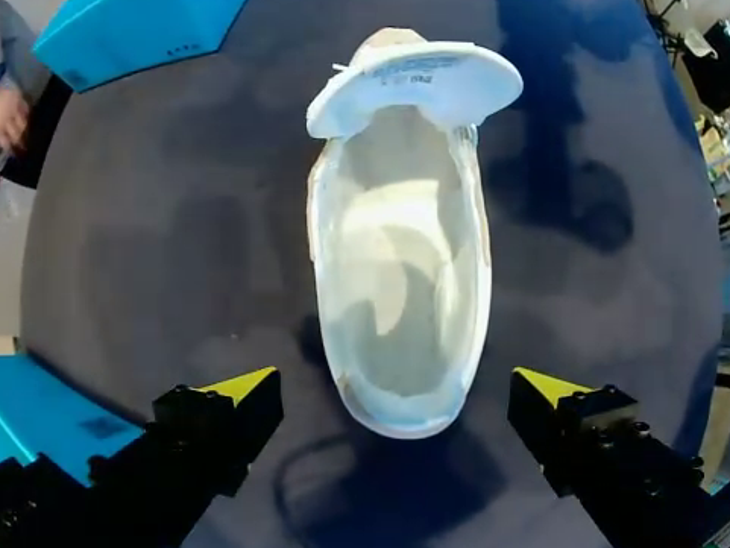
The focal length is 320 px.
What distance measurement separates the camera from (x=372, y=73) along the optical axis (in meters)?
0.085

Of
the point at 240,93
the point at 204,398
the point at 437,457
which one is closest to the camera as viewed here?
the point at 204,398

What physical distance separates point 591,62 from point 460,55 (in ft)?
1.123

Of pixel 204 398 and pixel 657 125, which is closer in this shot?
pixel 204 398

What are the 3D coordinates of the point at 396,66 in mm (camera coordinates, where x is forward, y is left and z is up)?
(83, -8, 64)

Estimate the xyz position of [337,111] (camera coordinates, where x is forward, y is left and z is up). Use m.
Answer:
(0.101, 0.010, 0.056)

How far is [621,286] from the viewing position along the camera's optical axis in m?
0.224

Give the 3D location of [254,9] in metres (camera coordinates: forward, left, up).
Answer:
(0.280, 0.149, 0.320)

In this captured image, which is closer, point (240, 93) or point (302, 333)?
point (302, 333)

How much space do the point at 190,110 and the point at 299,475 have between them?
1.182 ft

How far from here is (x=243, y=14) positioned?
0.921 ft

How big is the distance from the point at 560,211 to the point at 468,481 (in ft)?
0.802

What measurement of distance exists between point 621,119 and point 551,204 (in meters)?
0.164

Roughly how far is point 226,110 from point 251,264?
0.518 ft

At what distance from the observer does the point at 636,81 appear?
9.51 inches

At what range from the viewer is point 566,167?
0.238 m

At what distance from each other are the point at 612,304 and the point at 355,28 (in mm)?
374

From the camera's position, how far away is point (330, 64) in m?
0.262

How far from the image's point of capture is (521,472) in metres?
0.215

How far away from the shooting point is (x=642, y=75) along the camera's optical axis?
0.793 feet

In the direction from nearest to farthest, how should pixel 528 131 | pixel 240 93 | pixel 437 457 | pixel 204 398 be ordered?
pixel 204 398, pixel 437 457, pixel 528 131, pixel 240 93

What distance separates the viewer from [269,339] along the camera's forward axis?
0.240 m

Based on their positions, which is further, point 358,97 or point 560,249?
point 560,249
